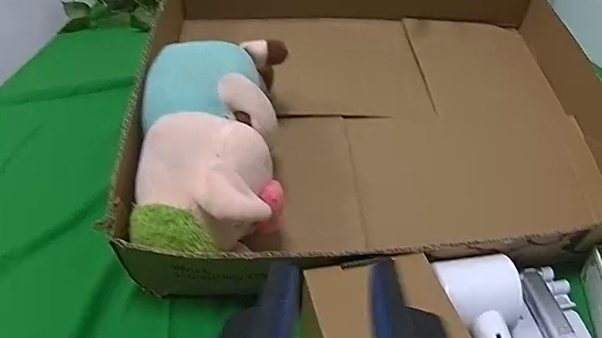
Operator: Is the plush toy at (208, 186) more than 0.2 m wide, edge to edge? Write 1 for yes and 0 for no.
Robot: 0
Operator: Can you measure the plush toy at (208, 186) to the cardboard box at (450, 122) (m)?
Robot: Close to 0.273 m.
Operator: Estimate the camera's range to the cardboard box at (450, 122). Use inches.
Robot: About 17.9 in from the camera.
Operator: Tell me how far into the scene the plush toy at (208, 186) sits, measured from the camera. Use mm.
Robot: The depth is 266 mm.
